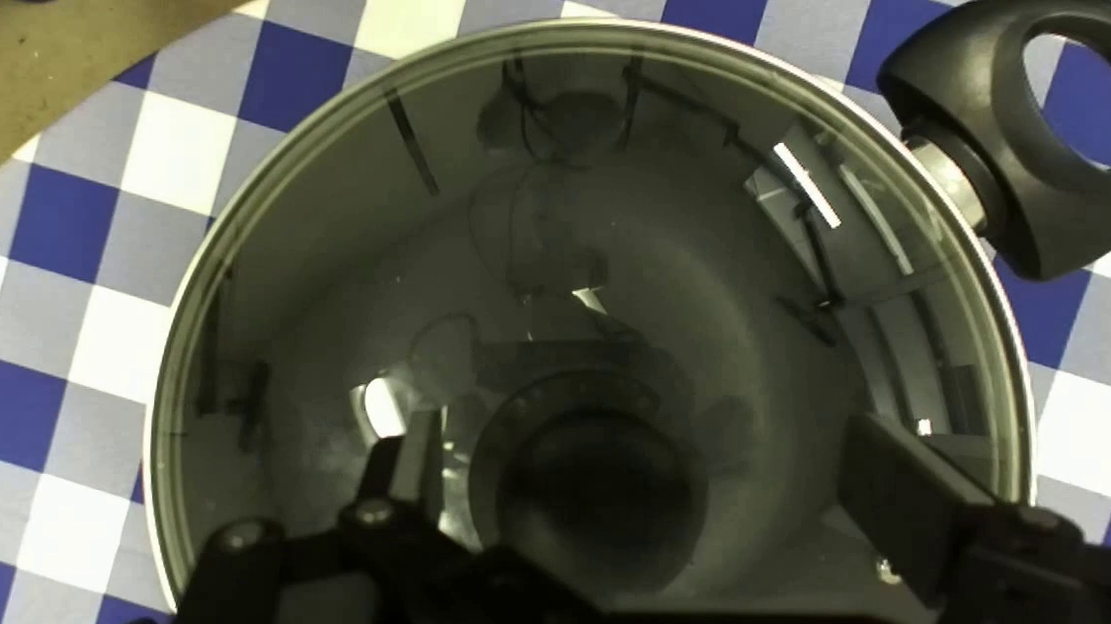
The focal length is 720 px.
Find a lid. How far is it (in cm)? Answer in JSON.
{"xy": [591, 243], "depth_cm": 30.5}
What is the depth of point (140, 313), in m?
0.32
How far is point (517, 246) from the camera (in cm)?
30.6
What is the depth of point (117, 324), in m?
0.32
